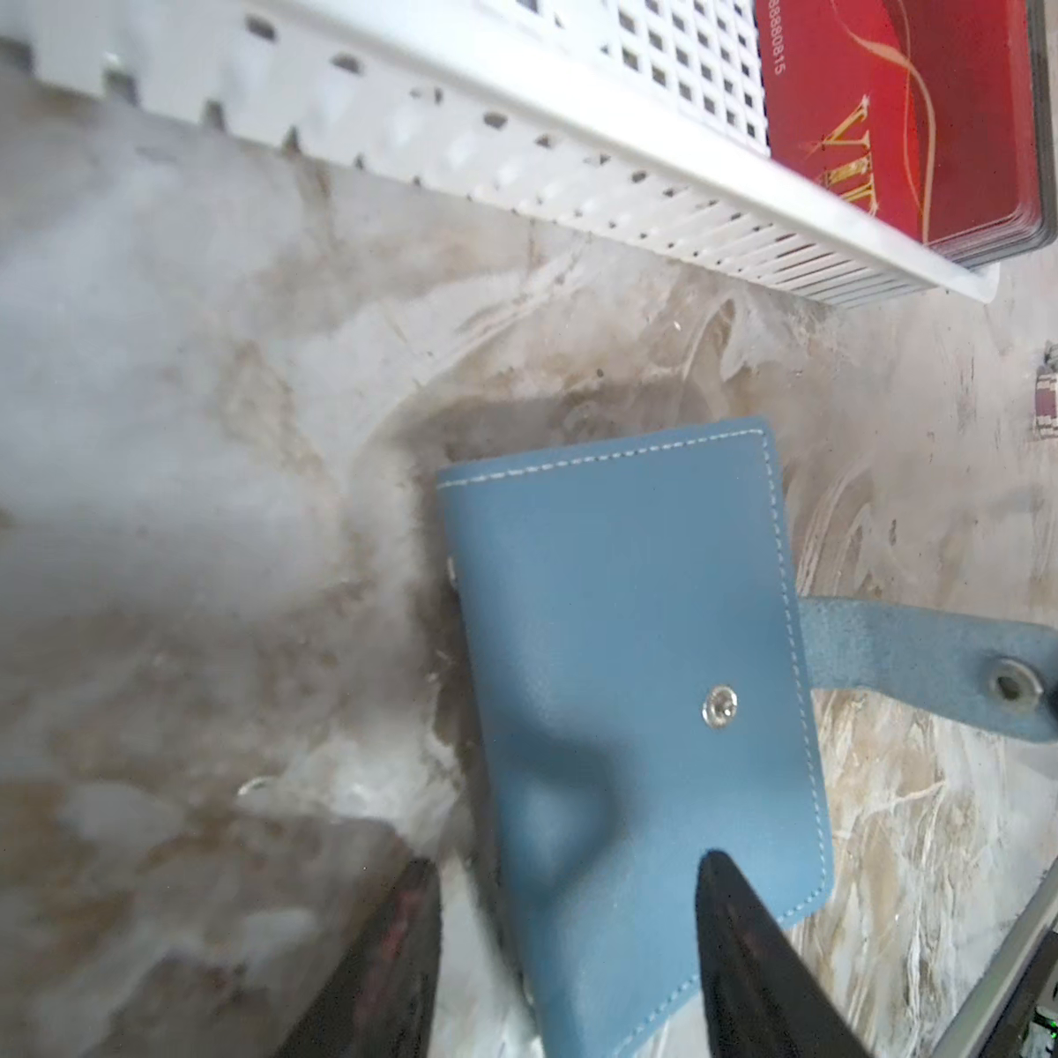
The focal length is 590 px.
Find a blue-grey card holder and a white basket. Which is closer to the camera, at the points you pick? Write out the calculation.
Blue-grey card holder: pixel (616, 545), depth ≈ 10.6 cm
White basket: pixel (499, 104), depth ≈ 6.5 cm
Comparison: 6.5 < 10.6
Answer: white basket
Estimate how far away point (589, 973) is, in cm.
10.3
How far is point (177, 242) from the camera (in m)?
0.078
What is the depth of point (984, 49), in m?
0.137
